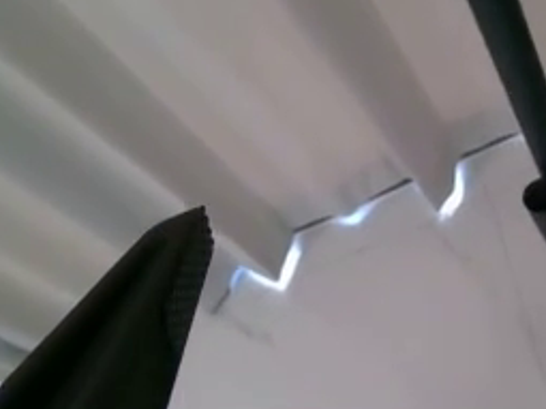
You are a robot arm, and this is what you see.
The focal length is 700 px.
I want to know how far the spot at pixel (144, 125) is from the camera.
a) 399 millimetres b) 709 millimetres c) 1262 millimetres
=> c)
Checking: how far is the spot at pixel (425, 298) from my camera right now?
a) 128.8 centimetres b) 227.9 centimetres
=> a)
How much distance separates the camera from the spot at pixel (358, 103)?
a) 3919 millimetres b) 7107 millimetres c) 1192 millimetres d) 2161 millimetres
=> c)
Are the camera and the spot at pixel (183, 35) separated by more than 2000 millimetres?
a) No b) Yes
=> a)
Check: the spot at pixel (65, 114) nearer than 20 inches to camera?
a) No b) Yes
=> a)
